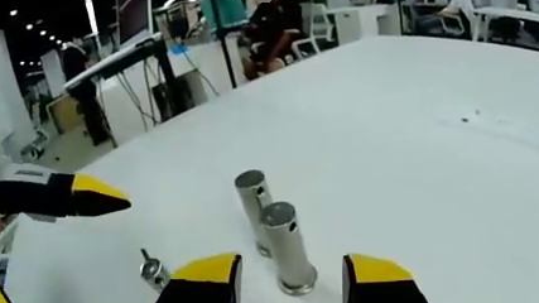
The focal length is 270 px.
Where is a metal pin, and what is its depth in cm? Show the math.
Location: (296, 272)
Opposite edges: (271, 253), (303, 244)
Size in the image = √((303 - 271)² + (253 - 244)²) = 33 px
Physical size ≈ 1.7 cm
Distance from the camera = focal length × physical size / size in the image = 270 × 1.7 / 33 = 13.9 cm
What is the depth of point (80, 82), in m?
0.45
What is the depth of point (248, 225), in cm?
21.7
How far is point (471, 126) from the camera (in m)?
0.26
